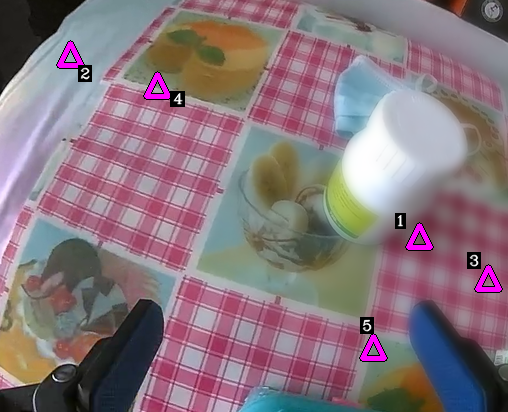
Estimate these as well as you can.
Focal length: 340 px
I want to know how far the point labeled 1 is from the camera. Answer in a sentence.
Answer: The camera is 22.7 cm from the point labeled 1.
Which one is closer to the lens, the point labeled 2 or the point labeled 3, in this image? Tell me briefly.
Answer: Looks like the point labeled 3.
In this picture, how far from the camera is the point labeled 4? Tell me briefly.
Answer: Looks like 26.4 cm.
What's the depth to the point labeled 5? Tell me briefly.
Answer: About 19.4 cm from the camera.
